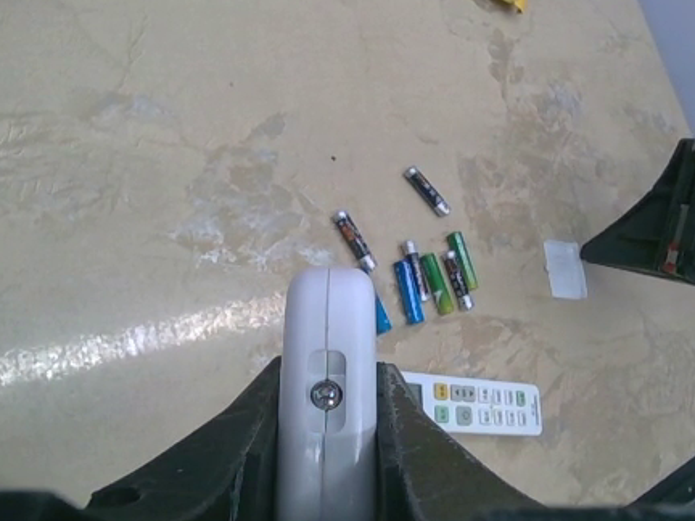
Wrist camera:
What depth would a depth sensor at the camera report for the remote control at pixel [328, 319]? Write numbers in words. eleven centimetres
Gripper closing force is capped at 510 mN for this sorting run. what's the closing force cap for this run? The closing force cap is 510 mN.
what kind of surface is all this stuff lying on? A worn, patchy beige surface.
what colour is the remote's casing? The remote's casing is white.
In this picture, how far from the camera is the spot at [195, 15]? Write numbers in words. forty centimetres
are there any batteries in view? Yes, there are several loose batteries in view.
